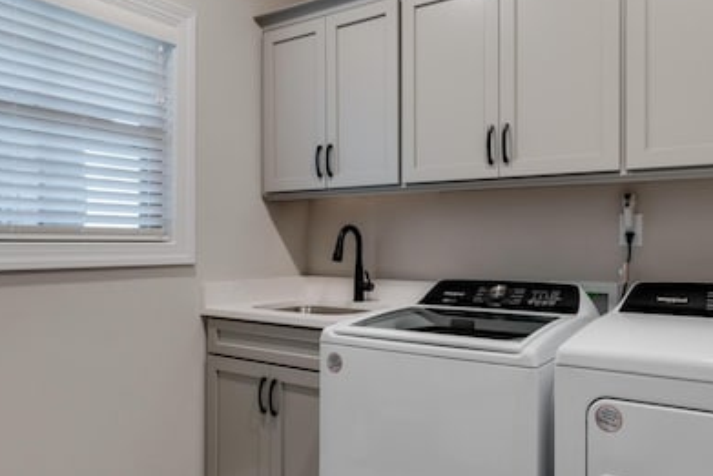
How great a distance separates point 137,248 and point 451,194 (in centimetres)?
131

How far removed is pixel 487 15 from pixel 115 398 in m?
1.98

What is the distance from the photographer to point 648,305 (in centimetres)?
165

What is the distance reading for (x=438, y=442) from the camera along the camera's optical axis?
143 centimetres

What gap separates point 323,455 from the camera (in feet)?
5.55

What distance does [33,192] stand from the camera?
79.2 inches

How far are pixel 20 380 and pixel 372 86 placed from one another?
1639 mm

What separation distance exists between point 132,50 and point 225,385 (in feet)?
4.55

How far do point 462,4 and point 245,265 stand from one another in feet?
4.87

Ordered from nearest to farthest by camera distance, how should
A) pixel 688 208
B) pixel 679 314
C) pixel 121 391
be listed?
pixel 679 314
pixel 688 208
pixel 121 391

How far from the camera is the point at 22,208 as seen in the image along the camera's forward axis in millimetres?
1979

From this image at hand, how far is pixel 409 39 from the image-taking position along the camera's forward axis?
7.26 feet

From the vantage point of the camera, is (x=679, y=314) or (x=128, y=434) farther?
(x=128, y=434)

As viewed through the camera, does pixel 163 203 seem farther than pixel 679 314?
Yes

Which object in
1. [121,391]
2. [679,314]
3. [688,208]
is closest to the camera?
[679,314]

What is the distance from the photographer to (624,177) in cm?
172

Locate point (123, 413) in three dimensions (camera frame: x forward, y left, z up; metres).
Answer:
(2.22, 0.86, -0.66)

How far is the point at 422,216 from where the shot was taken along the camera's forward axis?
258 centimetres

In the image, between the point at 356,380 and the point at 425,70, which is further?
the point at 425,70

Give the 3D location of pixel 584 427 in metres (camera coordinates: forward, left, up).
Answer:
(1.20, -0.52, -0.43)

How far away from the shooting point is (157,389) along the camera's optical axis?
91.7 inches

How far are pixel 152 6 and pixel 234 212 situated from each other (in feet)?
2.91

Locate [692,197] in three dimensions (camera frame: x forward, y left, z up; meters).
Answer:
(1.87, -1.21, 0.14)
